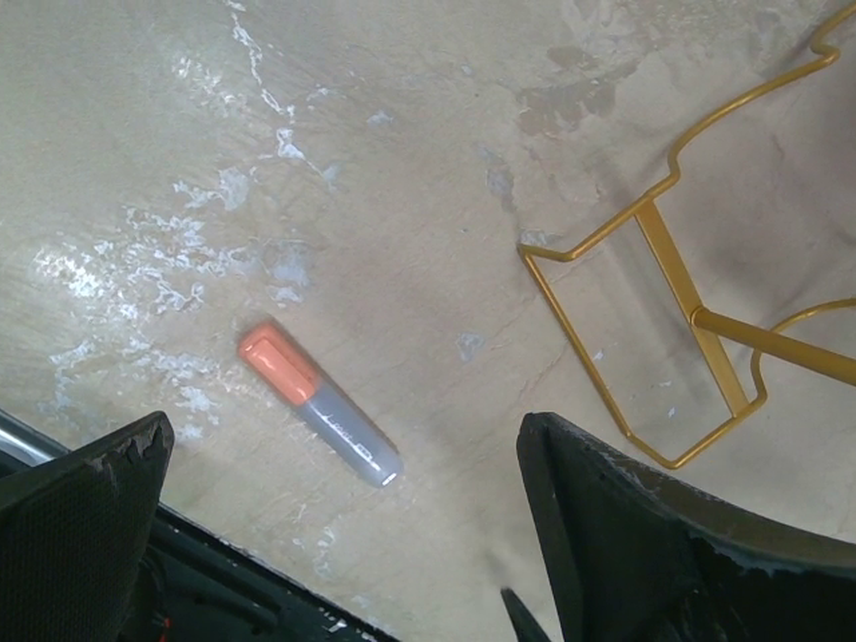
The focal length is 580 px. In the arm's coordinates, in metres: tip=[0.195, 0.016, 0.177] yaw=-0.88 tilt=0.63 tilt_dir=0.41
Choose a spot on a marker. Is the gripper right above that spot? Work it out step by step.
Marker: at (270, 353)
Where the gripper would land: (307, 304)
Error right in the picture ≈ -0.021 m
Error up in the picture ≈ -0.023 m
Picture right, in the arm's axes = (cos(yaw), sin(yaw)) = (cos(-0.88), sin(-0.88)) = (0.637, -0.771)
Picture up, in the arm's axes = (-sin(yaw), cos(yaw)) = (0.771, 0.637)
Move = error right * picture right + error up * picture up = -0.021 * (0.637, -0.771) + (-0.023) * (0.771, 0.637) = (-0.031, 0.002) m
Target = tip + move = (0.195, 0.016) + (-0.031, 0.002) = (0.164, 0.018) m
Length of the move = sqrt((-0.031)^2 + 0.002^2) = 0.031 m
Lined up (within 0.02 m)? 0.031 >= 0.02, so no
